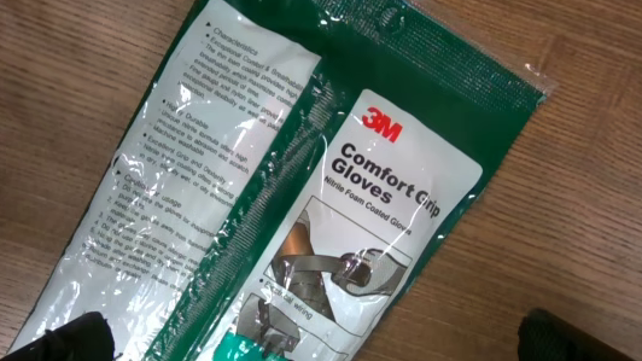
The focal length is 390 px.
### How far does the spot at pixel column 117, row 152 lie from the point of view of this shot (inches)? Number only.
6.2

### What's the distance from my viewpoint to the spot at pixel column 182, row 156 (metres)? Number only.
0.155

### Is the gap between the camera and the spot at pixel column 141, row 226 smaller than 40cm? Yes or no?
yes

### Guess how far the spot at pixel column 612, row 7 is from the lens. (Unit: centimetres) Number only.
16.9

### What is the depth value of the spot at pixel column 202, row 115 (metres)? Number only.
0.153

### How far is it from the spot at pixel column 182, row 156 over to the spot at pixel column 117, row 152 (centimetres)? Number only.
2.7

